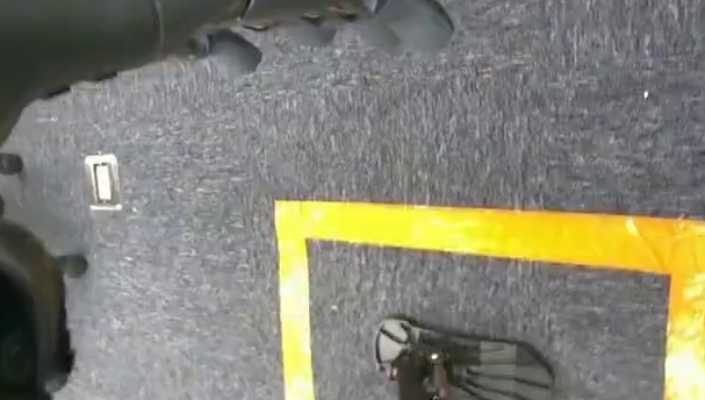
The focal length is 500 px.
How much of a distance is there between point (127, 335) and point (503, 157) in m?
0.813

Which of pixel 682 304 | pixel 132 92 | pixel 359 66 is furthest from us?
pixel 132 92

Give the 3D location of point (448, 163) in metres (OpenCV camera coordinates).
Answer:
(0.116, -0.044, 0.612)

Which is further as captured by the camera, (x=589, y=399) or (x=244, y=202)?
(x=244, y=202)

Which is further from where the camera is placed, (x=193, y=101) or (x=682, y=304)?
(x=193, y=101)

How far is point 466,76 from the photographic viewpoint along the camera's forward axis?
23.15 inches

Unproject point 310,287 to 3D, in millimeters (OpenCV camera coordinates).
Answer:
(-63, 131, 740)

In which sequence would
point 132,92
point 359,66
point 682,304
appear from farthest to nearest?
point 132,92
point 359,66
point 682,304

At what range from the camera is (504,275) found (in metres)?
0.593

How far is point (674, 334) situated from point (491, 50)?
13.82 inches

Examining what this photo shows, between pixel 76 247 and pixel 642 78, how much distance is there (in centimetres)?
104.1

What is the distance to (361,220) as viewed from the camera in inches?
26.81

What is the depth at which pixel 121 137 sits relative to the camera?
2.965ft

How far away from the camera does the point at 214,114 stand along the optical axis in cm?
78.8

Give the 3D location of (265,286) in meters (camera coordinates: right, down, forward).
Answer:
(-0.139, 0.137, 0.784)

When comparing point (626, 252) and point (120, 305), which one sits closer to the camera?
point (626, 252)

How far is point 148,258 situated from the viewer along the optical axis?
3.011 ft

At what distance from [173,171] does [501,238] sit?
55.7cm

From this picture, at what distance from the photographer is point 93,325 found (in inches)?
40.71

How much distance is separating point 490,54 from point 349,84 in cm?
18.6

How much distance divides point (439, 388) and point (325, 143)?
13.67 inches

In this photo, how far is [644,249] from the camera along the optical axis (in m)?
0.518

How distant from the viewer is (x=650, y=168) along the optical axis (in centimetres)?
50.7
